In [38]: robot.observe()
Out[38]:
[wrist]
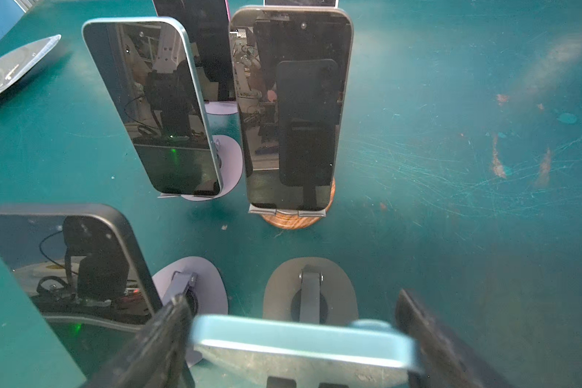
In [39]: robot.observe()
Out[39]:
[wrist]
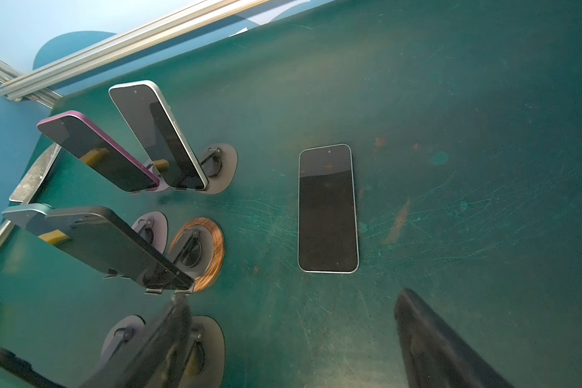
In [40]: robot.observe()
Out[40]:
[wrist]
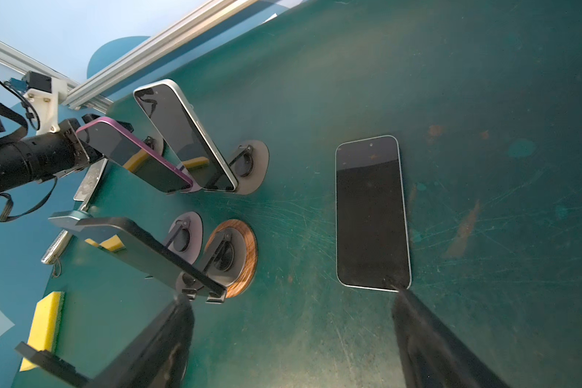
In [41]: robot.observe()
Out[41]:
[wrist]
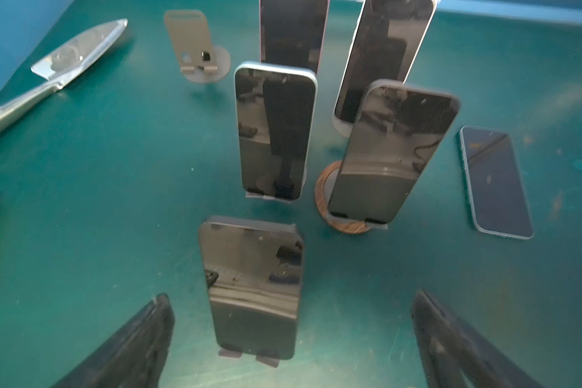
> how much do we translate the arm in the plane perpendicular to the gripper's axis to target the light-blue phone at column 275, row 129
Move 0.9 centimetres to the left and 1.0 centimetres up.
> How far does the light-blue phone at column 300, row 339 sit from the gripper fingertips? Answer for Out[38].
Estimated at 2.7 centimetres.
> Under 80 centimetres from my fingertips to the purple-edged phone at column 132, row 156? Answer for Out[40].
Yes.
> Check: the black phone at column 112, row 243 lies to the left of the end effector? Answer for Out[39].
Yes.
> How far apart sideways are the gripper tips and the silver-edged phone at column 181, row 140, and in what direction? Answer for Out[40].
Roughly 12.4 centimetres to the left for the silver-edged phone at column 181, row 140.
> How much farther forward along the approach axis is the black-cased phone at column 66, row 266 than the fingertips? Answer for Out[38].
2.4 centimetres or so.
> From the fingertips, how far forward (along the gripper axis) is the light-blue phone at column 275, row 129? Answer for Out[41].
Estimated 15.9 centimetres.
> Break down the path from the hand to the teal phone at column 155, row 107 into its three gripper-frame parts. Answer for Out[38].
The teal phone at column 155, row 107 is 10.0 centimetres to the left, 3.8 centimetres up and 12.7 centimetres forward.
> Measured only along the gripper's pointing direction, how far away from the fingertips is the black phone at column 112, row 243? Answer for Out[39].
About 11.7 centimetres.
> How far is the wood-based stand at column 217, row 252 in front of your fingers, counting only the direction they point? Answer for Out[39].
18.8 centimetres.
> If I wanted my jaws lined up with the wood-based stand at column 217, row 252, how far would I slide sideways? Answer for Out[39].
Approximately 9.3 centimetres to the left.
